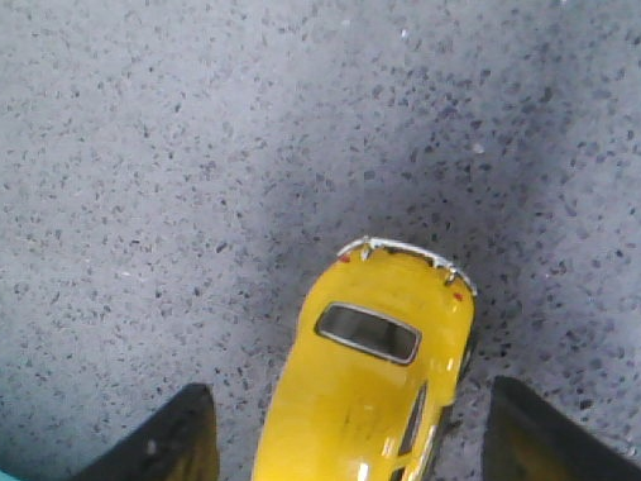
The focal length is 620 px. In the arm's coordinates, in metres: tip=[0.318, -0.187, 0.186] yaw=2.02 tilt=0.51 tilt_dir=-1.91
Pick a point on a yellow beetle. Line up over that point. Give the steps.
Yellow beetle: pixel (378, 357)
Spot straight below the gripper: (380, 426)
Gap right in the picture ≈ -0.002 m
Gap up in the picture ≈ 0.015 m
Picture right, in the arm's axes = (cos(yaw), sin(yaw)) = (cos(2.02), sin(2.02)) = (-0.434, 0.901)
Picture up, in the arm's axes = (-sin(yaw), cos(yaw)) = (-0.901, -0.434)
Move = gap right × picture right + gap up × picture up = -0.002 × (-0.434, 0.901) + 0.015 × (-0.901, -0.434) = (-0.013, -0.008) m
Target = tip + move = (0.318, -0.187) + (-0.013, -0.008) = (0.305, -0.195) m
Length of the move = √((-0.013)² + (-0.008)²) = 0.015 m
Lined up to begin with (within 0.02 m)? 0.015 < 0.02, so yes
